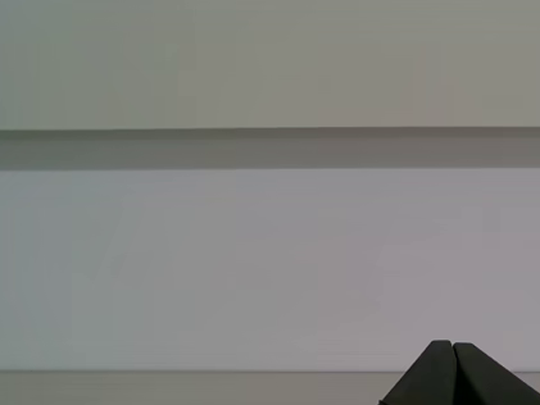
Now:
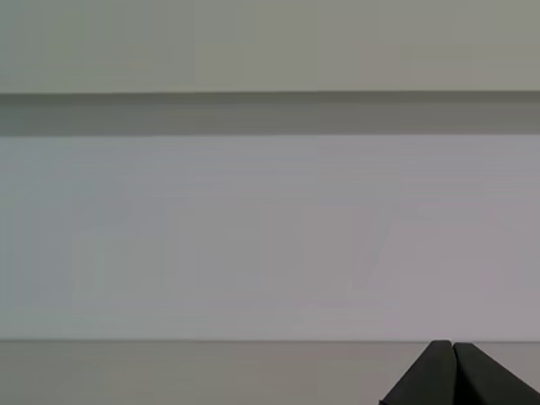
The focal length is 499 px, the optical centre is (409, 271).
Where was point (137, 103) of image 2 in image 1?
[137, 135]
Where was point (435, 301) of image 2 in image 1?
[436, 329]
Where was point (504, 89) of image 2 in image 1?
[506, 123]
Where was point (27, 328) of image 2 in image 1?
[29, 355]
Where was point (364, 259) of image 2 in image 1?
[366, 288]
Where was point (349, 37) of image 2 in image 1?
[350, 73]
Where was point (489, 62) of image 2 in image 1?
[491, 97]
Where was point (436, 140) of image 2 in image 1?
[438, 171]
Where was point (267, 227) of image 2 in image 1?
[268, 256]
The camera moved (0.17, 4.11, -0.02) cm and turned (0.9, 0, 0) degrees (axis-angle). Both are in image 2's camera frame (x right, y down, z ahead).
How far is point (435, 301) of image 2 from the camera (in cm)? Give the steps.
Same point in image 1: (436, 329)
Lens distortion: small
Without the rotation = (436, 329) rotated by (-0.9, 0, 0) degrees = (436, 337)
Parallax in y = 337 - 301 = 36 px
Pixels from centre = 337 - 271 = 66 px
Depth = (focal length * move down - pixels from centre * move ahead) / parallax = (499 * 4.11 - 66 * (-0.02)) / 36 = (2050.89 - (-1.32)) / 36 = 2052.21 / 36 = 57.0 cm
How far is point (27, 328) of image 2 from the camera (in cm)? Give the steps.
Same point in image 1: (29, 355)
Lens distortion: too large to triangulate
Depth ~ 58.7 cm
